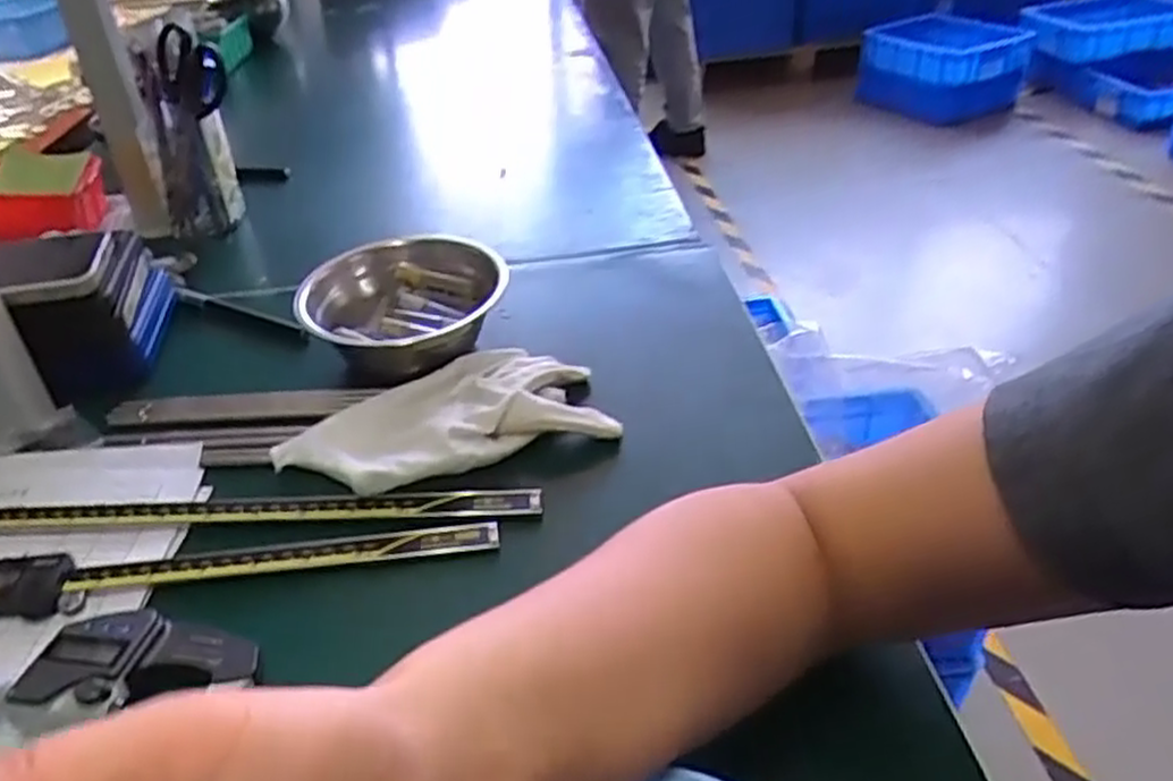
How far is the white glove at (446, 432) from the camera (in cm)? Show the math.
Edge pixels: (271, 452), (590, 378)
Physical size ≈ 18.5 cm
Size in the image = √((590 - 271)² + (452 - 378)²) = 327 px
Focal length ≈ 860 px
Distance from the camera = focal length × physical size / size in the image = 860 × 18.5 / 327 = 48.7 cm
